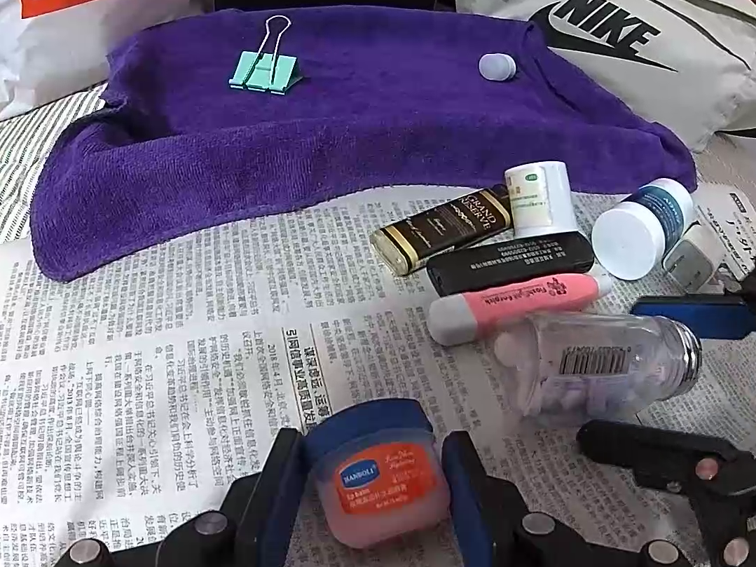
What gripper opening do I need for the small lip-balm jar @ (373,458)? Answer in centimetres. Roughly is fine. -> 3 centimetres
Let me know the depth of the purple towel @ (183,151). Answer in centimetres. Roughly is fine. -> 15 centimetres
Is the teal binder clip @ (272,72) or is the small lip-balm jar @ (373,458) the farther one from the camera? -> the teal binder clip
